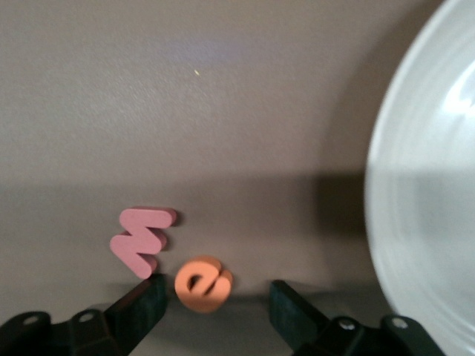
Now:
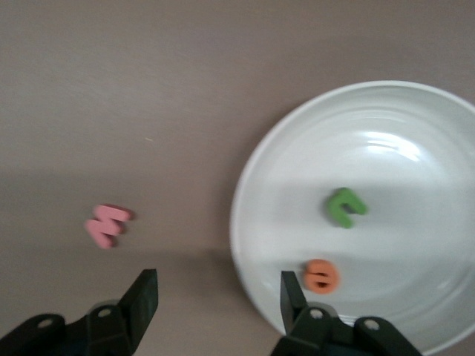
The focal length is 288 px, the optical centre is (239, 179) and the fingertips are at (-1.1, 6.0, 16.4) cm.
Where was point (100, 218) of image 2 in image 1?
[132, 230]
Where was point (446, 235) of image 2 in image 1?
out of view
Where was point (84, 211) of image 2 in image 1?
[108, 224]
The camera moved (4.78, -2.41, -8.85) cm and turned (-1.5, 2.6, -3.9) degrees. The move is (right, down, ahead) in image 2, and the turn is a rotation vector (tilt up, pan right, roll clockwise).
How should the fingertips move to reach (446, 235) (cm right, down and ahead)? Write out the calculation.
In image 1: out of view, so can't triangulate
Depth by eye ≈ 21.1 cm
Right of the camera ≈ 15.4 cm
Down from the camera ≈ 4.2 cm
Offset = (right, down, depth) - fingertips = (15.4, 4.2, 21.1) - (-1.1, 6.0, 16.4) = (16.5, -1.8, 4.7) cm
Between the fingers? no
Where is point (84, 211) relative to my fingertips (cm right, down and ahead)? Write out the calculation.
In image 1: (108, 224)
Lens distortion: small
Corrected for the turn = (108, 224) rotated by (1.5, -2.6, 3.9) degrees = (90, 208)
Shift in x = 90 - 84 = 6 px, too small to triangulate
Depth by eye ≈ 22.8 cm
Right of the camera = (x - centre x) * depth / focal length = (84 - 239) * 22.8 / 288 = -12.3 cm
Down from the camera = (y - centre y) * depth / focal length = (211 - 179) * 22.8 / 288 = 2.5 cm
Offset = (right, down, depth) - fingertips = (-12.3, 2.5, 22.8) - (-1.1, 6.0, 16.4) = (-11.2, -3.5, 6.4) cm
Between the fingers? no
